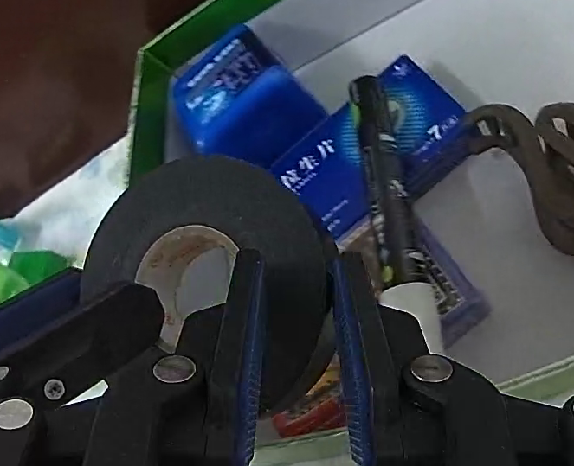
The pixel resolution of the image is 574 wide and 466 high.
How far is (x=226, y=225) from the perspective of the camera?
134 millimetres

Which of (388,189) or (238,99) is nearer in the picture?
(388,189)

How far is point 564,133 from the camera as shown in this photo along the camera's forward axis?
0.518 ft

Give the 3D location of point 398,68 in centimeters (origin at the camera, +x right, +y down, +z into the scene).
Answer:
(4.9, -7.1, 22.3)

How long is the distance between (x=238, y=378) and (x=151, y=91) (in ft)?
0.679

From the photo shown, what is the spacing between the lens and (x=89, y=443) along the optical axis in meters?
0.067

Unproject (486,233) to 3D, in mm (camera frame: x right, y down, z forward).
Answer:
(75, 2, 193)

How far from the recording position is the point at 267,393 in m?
0.126

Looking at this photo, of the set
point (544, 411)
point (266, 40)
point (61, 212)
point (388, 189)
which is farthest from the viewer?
point (61, 212)

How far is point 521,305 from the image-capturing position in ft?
0.576

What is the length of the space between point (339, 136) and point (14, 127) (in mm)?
219

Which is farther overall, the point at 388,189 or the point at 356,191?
the point at 356,191

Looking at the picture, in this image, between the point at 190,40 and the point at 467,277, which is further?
the point at 190,40

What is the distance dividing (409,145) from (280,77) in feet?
0.202

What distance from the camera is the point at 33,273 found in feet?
1.105

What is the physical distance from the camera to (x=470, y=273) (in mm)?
190

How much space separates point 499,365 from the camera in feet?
0.566

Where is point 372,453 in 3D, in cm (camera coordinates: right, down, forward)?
(1.2, 3.3, 7.2)

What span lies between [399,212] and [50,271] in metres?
0.254

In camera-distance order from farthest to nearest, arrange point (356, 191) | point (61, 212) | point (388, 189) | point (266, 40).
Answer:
point (61, 212)
point (266, 40)
point (356, 191)
point (388, 189)

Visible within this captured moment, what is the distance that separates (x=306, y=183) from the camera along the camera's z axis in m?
0.229
